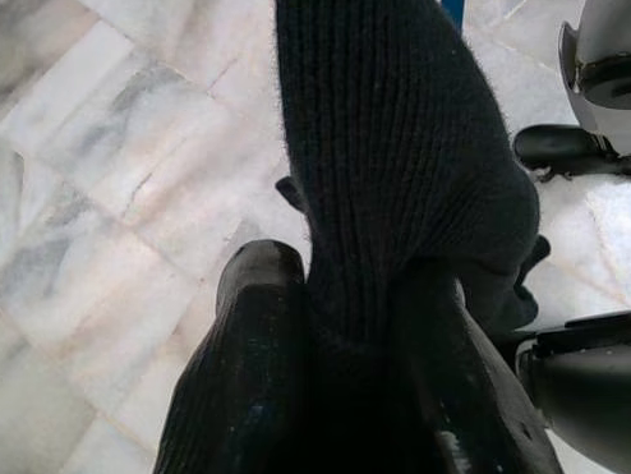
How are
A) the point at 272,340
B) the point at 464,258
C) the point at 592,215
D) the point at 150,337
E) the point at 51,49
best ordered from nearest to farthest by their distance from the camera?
the point at 272,340
the point at 464,258
the point at 592,215
the point at 150,337
the point at 51,49

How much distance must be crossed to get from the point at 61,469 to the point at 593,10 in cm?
91.8

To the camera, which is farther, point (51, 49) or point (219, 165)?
point (51, 49)

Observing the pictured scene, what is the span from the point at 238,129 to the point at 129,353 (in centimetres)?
40.4

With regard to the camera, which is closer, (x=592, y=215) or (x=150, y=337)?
(x=592, y=215)

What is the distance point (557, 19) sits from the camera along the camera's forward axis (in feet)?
2.541

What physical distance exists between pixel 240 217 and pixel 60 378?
407 mm

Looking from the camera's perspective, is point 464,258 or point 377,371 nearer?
point 377,371

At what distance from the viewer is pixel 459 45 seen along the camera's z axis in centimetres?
7.1

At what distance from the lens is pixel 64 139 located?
0.915m

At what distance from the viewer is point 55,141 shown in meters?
0.920

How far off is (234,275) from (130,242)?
0.825 m

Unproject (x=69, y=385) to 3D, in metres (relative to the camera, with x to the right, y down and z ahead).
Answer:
(-0.407, 0.245, 0.829)

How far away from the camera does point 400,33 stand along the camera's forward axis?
0.064 m

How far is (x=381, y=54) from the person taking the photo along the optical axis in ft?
0.207

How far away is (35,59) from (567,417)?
1051 millimetres

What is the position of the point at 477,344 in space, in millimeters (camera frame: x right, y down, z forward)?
(20, 13, 64)

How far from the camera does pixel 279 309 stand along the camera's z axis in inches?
2.62

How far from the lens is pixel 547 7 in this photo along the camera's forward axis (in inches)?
30.76

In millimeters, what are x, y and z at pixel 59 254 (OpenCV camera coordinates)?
(-449, 31, 876)

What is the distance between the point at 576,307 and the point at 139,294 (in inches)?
25.41

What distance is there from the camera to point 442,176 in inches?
2.89

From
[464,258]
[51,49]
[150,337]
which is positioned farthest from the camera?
[51,49]
